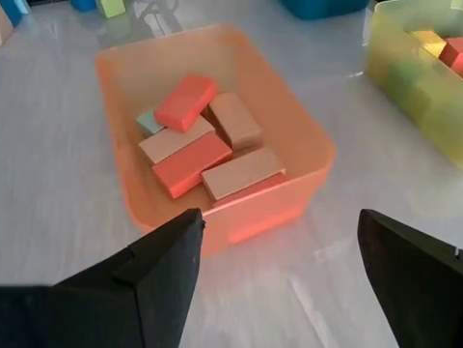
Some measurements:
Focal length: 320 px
Left or right: which way does the orange plastic tray at (143, 67) travel to reach the natural wood block at (250, 168) in this shot? Answer: Right
What vertical direction in the picture is the orange plastic tray at (143, 67) from the natural wood block at (250, 168), up or down? Answer: Up
